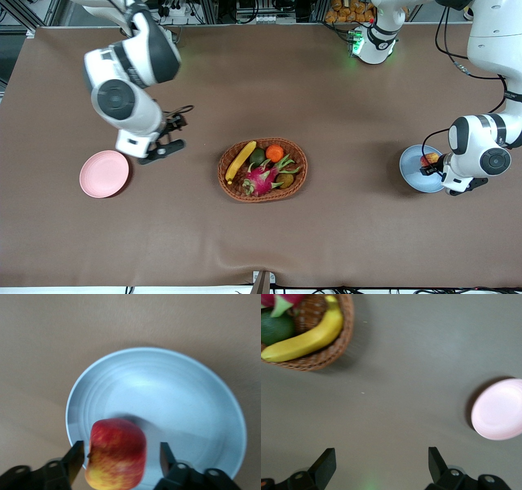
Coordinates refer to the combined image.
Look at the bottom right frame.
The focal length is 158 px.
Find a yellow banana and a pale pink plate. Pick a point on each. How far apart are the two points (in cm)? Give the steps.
Yellow banana: pixel (306, 339), depth ≈ 33.5 cm
Pale pink plate: pixel (499, 411), depth ≈ 46.9 cm
Offset in the image plane ≈ 53.2 cm
Depth offset = 46.9 - 33.5 = 13.4 cm
Total distance = sqrt(offset in the image plane^2 + depth offset^2) = sqrt(53.2^2 + 13.4^2) = 54.9 cm
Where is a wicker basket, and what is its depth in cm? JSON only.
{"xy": [344, 339], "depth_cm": 32.7}
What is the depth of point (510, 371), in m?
0.432
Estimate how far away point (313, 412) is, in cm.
46.6
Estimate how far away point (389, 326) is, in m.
0.384
